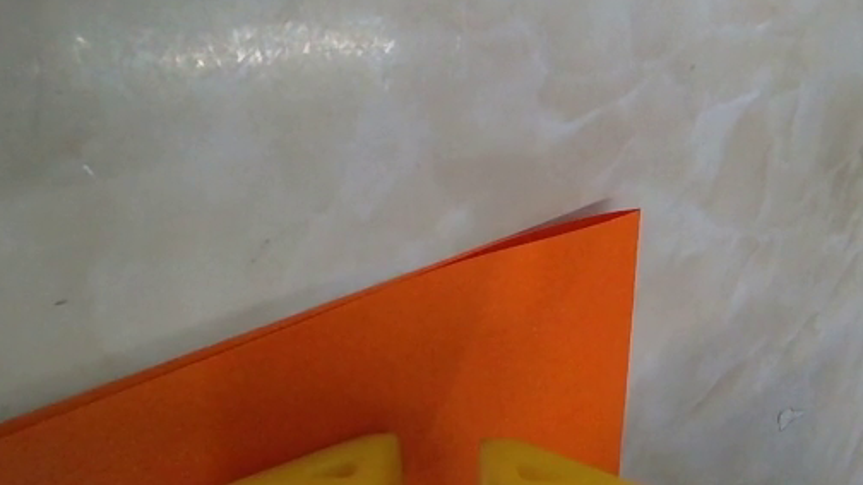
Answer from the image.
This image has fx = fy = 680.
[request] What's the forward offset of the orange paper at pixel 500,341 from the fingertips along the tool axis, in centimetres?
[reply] 1.2 centimetres
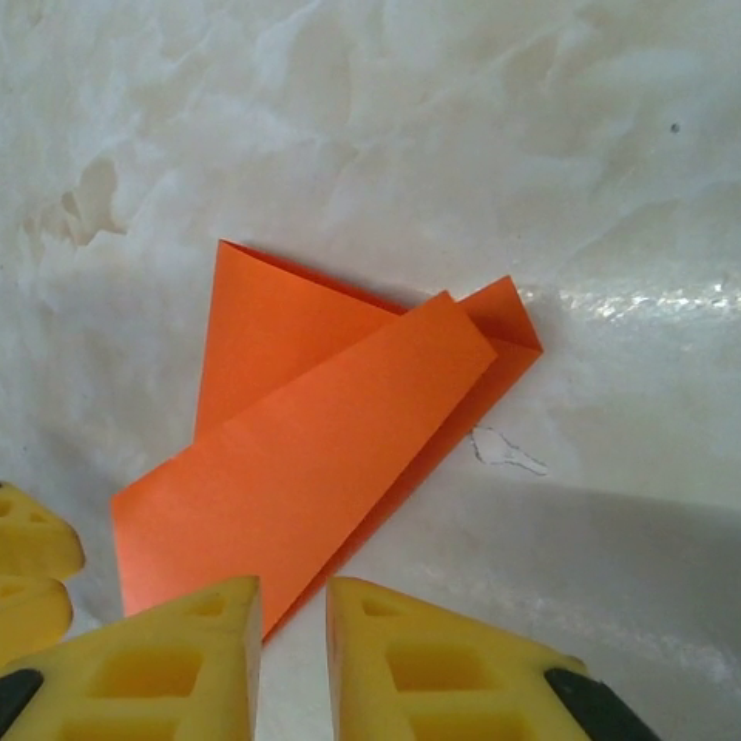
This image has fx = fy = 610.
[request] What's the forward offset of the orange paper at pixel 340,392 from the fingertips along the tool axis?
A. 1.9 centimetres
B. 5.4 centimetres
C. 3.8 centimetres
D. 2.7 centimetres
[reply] C
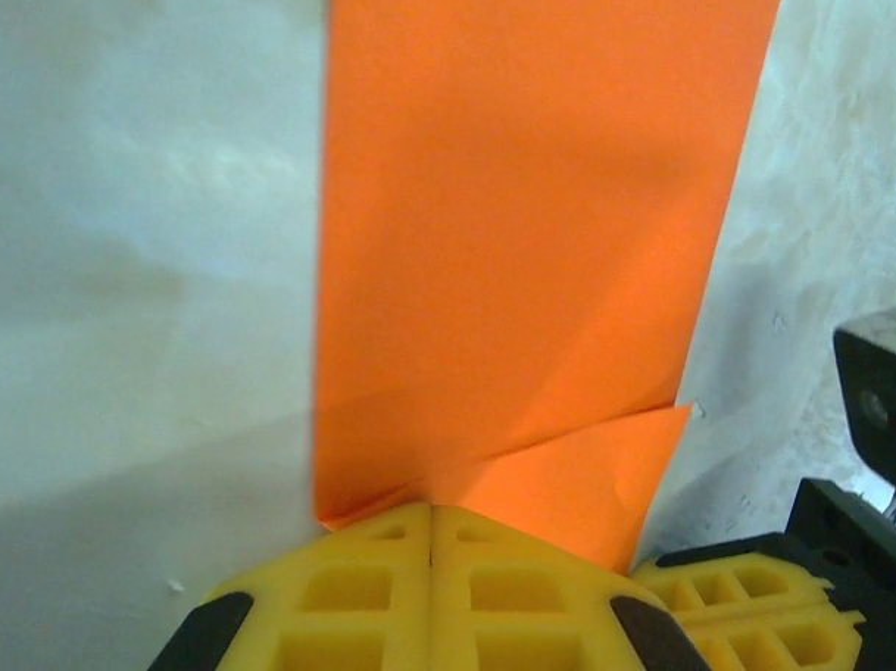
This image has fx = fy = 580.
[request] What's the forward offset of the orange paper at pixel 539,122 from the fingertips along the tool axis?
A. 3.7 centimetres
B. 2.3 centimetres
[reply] B
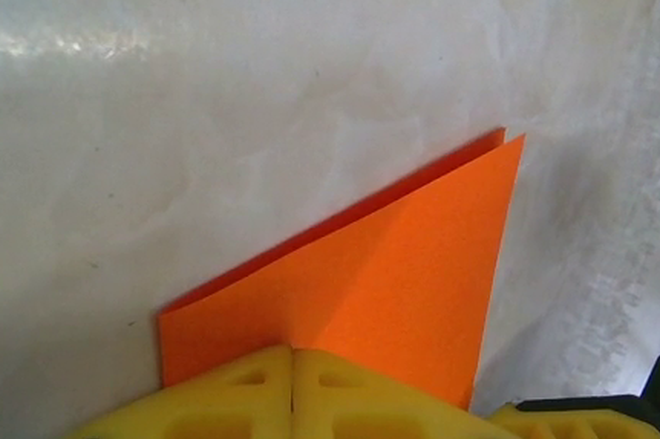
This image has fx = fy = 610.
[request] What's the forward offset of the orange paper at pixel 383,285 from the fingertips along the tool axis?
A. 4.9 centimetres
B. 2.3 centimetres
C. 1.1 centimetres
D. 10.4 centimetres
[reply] B
